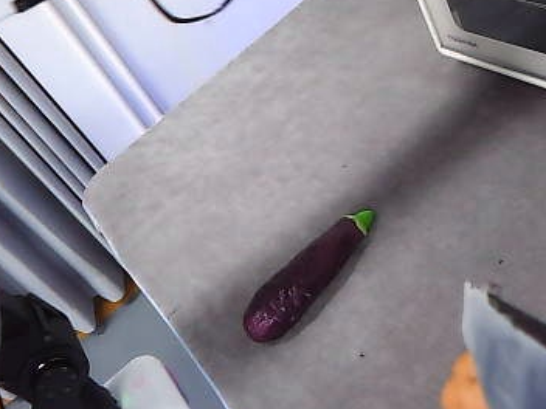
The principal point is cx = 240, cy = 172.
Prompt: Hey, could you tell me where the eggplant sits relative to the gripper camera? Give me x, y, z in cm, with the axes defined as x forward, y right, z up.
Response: 62.7, 4.0, -11.3

